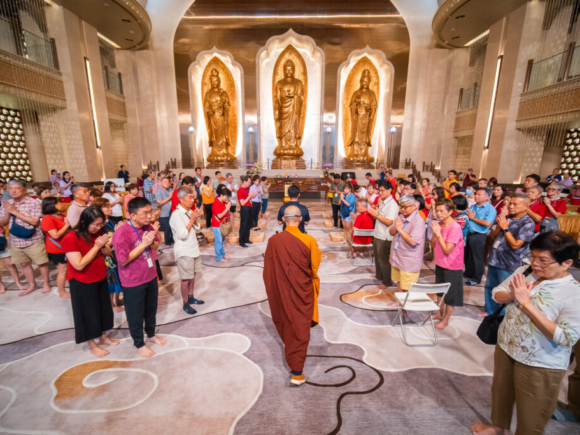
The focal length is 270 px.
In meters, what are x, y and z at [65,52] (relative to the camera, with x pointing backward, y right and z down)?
(-10.36, -8.54, -6.30)

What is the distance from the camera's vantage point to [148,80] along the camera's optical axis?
48.1ft

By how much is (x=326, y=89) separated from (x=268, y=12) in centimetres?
512

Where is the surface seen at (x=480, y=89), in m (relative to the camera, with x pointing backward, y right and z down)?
(-11.96, 8.67, -5.80)

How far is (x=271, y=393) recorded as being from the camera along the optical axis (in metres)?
2.49

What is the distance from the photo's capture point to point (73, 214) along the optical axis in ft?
11.8

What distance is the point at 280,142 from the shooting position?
1600 cm

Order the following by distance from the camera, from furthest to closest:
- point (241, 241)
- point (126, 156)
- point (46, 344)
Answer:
point (126, 156) > point (241, 241) > point (46, 344)

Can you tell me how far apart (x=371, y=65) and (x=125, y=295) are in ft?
56.9

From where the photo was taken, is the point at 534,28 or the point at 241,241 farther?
the point at 534,28

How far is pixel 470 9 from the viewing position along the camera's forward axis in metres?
10.1

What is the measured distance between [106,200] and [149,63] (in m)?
14.9

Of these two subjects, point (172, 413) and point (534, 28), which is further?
point (534, 28)

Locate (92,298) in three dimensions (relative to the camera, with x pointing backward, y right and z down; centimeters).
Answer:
(-278, -202, 83)

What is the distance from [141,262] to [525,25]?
14.8 meters

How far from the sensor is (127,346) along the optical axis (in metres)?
3.14

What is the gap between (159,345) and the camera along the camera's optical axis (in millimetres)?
3137

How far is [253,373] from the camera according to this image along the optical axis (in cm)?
272

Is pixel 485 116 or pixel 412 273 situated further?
pixel 485 116

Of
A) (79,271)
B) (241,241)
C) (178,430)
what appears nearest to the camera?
(178,430)

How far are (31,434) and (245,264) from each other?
144 inches

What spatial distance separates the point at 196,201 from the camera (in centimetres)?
718

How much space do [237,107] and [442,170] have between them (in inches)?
494
